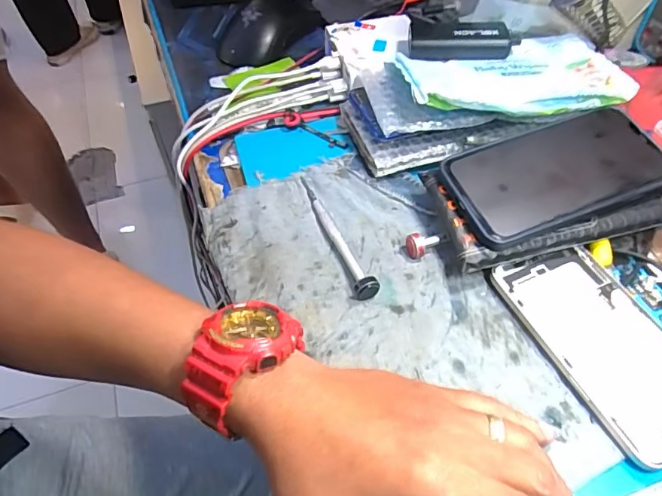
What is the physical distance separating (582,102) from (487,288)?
0.180m

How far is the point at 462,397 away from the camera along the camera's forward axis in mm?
258

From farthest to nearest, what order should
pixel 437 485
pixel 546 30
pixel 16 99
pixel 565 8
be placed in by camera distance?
pixel 16 99 → pixel 546 30 → pixel 565 8 → pixel 437 485

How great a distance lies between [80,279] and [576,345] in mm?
303

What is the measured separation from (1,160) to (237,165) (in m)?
0.930

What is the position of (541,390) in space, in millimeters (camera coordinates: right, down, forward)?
(126, 85, 290)

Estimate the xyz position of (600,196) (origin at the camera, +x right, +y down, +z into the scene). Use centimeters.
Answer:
(18.8, -3.6, 33.5)

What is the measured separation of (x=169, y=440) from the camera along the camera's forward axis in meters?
0.500

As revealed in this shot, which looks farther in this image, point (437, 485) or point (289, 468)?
point (289, 468)

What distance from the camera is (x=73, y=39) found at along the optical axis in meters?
2.027

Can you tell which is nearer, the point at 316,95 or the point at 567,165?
the point at 567,165

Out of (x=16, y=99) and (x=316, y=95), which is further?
(x=16, y=99)

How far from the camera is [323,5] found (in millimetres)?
569

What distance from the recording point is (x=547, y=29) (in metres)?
0.457

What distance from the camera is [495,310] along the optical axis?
32.7 cm

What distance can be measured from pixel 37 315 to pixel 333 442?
7.49 inches

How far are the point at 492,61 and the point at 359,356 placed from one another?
286mm

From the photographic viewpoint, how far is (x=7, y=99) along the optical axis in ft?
3.345

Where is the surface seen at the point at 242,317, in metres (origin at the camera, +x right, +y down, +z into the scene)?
(-0.049, 0.039, 0.271)

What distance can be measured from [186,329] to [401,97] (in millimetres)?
255

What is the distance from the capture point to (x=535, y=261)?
0.336 metres

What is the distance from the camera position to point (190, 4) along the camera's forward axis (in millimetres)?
614

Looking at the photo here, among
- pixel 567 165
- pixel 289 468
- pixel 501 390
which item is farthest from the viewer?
pixel 567 165
